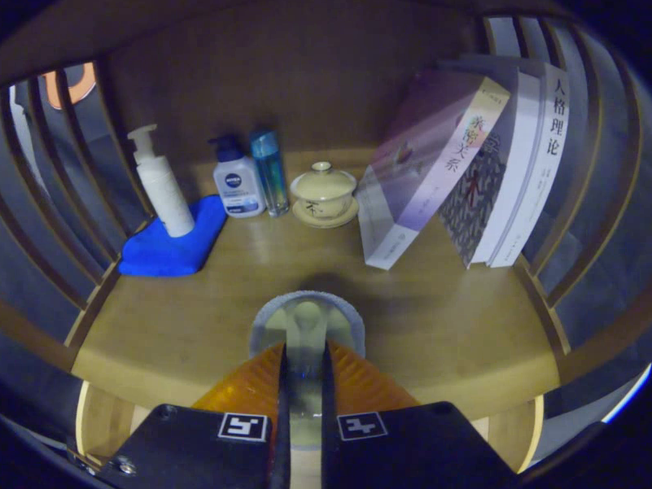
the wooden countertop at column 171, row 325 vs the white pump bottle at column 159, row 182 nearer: wooden countertop
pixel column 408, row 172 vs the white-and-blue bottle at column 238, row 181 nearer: pixel column 408, row 172
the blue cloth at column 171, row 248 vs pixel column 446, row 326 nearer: pixel column 446, row 326
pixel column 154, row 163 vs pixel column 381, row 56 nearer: pixel column 381, row 56
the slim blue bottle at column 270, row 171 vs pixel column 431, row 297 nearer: pixel column 431, row 297
